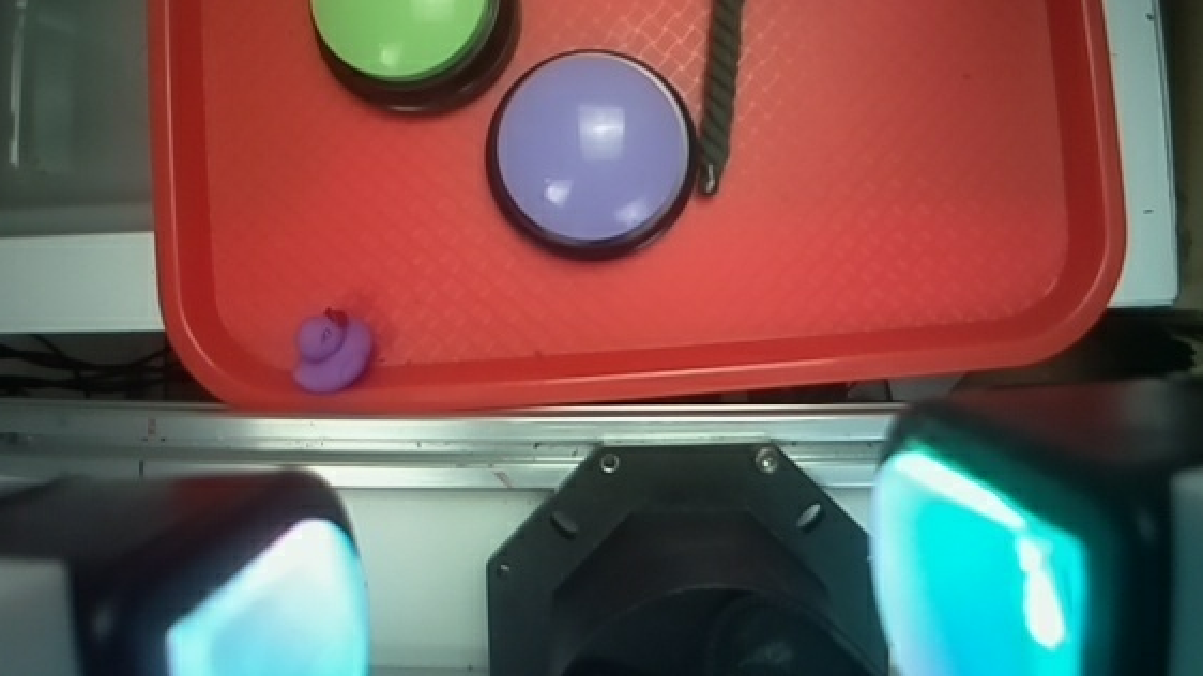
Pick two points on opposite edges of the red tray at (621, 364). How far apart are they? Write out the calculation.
Real span ≈ 42.9 cm
Edges: (151, 77), (1108, 60)
Span in the image = √((1108 - 151)² + (77 - 60)²) = 957 px
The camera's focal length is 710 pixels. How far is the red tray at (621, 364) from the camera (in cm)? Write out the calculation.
Distance = focal length × real span / span in the image = 710 × 42.9 / 957 = 31.8 cm
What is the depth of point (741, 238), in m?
0.312
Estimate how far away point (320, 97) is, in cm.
31.3
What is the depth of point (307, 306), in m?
0.309
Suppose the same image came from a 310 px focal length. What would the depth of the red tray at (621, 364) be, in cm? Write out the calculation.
Distance = focal length × real span / span in the image = 310 × 42.9 / 957 = 13.9 cm
